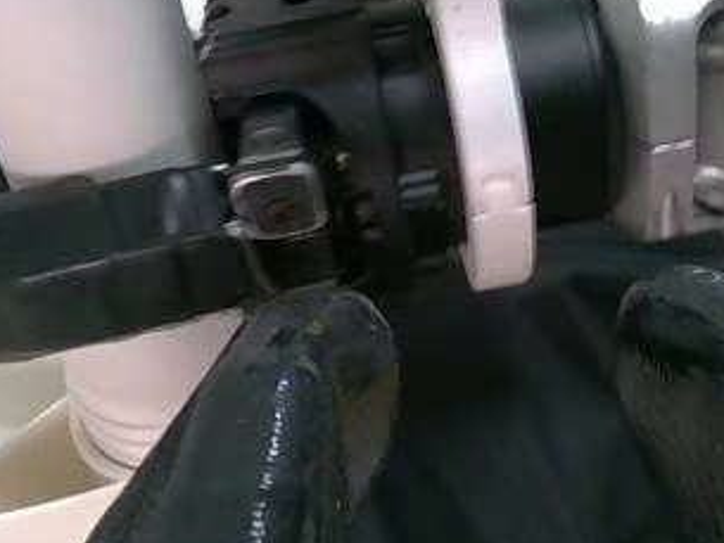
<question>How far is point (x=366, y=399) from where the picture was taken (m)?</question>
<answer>About 0.09 metres</answer>
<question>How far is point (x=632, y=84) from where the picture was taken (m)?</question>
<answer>About 0.16 metres</answer>
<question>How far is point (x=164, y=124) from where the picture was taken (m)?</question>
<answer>About 0.16 metres</answer>
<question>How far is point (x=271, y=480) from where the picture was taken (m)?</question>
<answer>About 0.07 metres</answer>
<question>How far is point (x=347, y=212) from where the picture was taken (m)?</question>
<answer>About 0.16 metres</answer>
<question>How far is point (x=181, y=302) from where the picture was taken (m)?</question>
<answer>About 0.15 metres</answer>
